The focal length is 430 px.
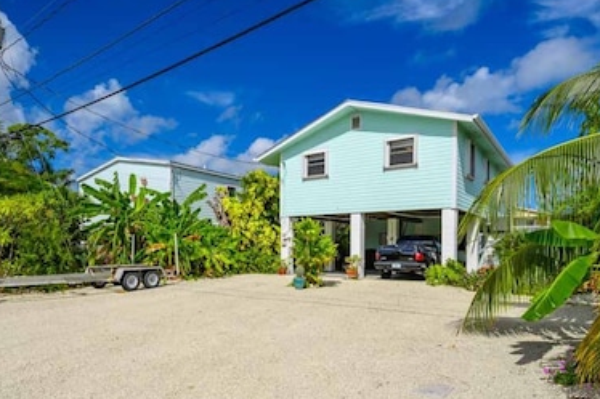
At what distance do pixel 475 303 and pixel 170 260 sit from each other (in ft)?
38.9

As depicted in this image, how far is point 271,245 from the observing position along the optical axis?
18.9 m

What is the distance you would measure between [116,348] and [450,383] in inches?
171

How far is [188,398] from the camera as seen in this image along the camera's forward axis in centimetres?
398

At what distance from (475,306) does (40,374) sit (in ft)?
17.8

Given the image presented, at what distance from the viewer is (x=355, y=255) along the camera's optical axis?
16.4 metres

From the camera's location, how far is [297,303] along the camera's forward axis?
10.0 m

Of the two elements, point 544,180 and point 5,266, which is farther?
point 5,266

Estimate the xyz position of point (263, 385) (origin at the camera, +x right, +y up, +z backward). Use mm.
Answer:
(-397, -2002, -4395)

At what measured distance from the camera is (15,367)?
4743 millimetres

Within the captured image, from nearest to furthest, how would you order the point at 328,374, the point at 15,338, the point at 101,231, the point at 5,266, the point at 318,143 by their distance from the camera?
1. the point at 328,374
2. the point at 15,338
3. the point at 5,266
4. the point at 101,231
5. the point at 318,143

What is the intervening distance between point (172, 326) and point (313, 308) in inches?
131

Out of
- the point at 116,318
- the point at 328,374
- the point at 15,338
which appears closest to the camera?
the point at 328,374

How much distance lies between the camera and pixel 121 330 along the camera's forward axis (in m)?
6.79

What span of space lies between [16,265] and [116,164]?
11740 millimetres

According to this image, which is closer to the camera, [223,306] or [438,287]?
[223,306]

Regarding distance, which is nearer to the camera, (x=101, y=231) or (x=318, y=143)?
(x=101, y=231)

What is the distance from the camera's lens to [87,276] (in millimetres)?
11666

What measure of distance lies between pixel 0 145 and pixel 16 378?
26872 mm

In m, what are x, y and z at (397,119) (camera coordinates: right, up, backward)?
(3.36, 2.75, -16.13)

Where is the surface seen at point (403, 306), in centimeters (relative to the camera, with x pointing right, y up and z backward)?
(227, -246, -968)

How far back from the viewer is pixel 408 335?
6.86 meters

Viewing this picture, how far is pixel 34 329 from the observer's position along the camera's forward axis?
22.3 feet
